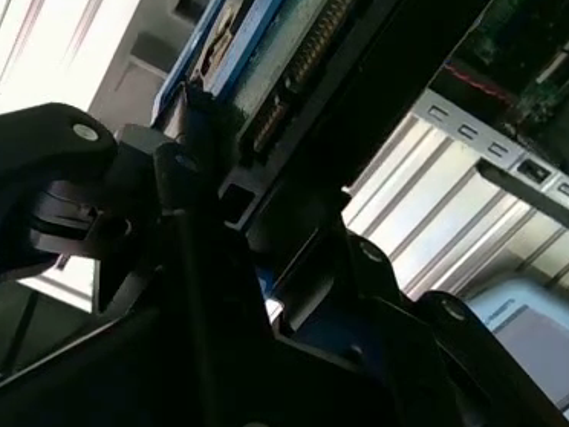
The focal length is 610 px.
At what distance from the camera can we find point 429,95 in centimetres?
33.5

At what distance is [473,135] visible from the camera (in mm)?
350

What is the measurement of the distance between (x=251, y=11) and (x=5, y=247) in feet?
0.31

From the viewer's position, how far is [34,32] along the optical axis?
0.47 m

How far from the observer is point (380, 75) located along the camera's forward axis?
0.12m

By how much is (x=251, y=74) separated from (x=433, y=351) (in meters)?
0.08

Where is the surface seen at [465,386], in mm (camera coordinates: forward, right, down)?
(111, 31, 30)

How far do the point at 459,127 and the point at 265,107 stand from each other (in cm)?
24.4

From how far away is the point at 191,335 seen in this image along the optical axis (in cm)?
7.6

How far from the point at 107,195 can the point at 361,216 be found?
0.49 m

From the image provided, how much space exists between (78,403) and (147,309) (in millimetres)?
21

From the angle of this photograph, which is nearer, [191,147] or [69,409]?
[69,409]

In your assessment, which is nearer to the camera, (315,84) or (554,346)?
(315,84)

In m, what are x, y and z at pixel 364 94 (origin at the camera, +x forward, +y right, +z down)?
(0.119, 0.015, -0.023)

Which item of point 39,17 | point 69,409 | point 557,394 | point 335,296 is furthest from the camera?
point 557,394

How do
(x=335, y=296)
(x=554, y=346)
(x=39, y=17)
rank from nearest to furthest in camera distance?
1. (x=335, y=296)
2. (x=39, y=17)
3. (x=554, y=346)

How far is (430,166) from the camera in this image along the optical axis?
56.7cm

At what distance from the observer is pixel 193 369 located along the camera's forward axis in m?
0.07

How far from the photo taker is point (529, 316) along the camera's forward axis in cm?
63.6

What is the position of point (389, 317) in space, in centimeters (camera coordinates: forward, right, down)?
(10.2, 1.7, 1.7)

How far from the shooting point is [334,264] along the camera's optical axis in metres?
0.12

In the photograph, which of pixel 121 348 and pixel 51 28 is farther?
pixel 51 28

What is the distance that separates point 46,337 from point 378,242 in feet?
4.46
